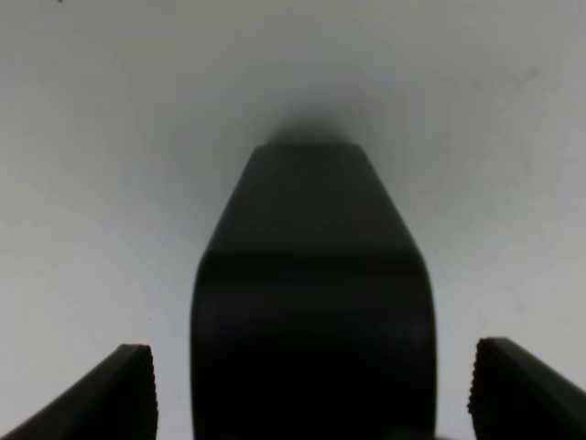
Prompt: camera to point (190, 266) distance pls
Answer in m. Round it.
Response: From the lens, point (190, 266) is about 0.16 m away.

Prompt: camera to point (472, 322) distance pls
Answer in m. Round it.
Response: From the lens, point (472, 322) is about 0.17 m away.

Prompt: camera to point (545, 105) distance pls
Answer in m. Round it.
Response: From the lens, point (545, 105) is about 0.15 m away.

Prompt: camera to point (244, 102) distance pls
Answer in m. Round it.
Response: From the lens, point (244, 102) is about 0.15 m away.

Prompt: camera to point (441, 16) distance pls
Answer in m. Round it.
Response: From the lens, point (441, 16) is about 0.14 m away.

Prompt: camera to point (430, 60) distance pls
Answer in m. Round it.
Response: From the lens, point (430, 60) is about 0.15 m away.

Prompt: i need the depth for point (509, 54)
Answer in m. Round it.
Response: As far as I can tell, point (509, 54) is 0.15 m from the camera.

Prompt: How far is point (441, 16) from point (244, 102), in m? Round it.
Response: Taking depth into account, point (441, 16) and point (244, 102) are 0.06 m apart.

